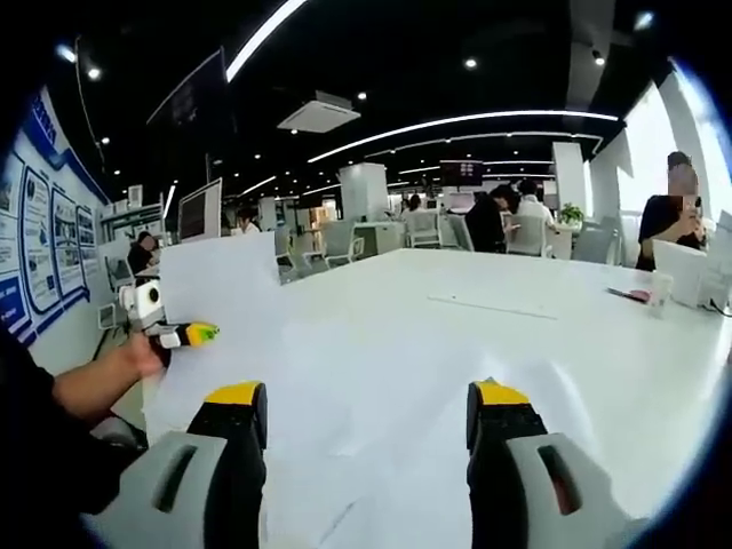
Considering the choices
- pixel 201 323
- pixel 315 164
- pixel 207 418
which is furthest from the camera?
pixel 315 164

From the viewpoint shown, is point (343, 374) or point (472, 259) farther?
point (472, 259)

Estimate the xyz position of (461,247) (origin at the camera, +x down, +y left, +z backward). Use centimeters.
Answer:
(-25.7, -81.8, -195.0)

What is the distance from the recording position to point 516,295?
48.0 centimetres

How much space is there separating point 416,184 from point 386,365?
5767 mm

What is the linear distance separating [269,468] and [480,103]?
4.542m

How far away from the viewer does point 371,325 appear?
434 mm

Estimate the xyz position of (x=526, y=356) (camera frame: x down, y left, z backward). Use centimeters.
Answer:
(11.0, -22.3, -26.9)

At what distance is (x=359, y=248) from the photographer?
338.5cm

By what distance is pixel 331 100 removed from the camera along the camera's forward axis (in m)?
2.559

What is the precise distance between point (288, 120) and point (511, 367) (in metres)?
3.714

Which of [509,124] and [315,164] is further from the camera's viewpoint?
[315,164]

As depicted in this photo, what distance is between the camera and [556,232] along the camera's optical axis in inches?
82.70

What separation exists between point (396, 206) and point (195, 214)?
17.749 ft

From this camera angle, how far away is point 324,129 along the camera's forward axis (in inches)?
130.66

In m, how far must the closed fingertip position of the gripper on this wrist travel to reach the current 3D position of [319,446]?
0.130

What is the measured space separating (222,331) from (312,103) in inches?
124.83

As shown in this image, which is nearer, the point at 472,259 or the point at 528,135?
the point at 472,259

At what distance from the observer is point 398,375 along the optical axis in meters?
0.284

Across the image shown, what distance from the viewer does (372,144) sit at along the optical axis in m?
5.003

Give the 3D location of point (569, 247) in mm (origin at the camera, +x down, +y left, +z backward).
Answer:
(-354, -2399, -2085)

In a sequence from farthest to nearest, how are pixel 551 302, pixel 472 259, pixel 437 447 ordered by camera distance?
pixel 472 259, pixel 551 302, pixel 437 447

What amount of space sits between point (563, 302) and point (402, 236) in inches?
134.78

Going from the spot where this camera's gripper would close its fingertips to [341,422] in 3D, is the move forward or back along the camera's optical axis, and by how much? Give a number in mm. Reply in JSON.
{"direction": "forward", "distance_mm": 86}

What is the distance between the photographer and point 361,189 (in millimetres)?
5695

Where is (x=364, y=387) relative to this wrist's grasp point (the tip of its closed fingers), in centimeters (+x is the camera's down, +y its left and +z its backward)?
(7.7, 1.4, -14.1)

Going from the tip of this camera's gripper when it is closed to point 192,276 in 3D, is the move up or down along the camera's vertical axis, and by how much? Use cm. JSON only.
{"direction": "up", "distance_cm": 5.7}
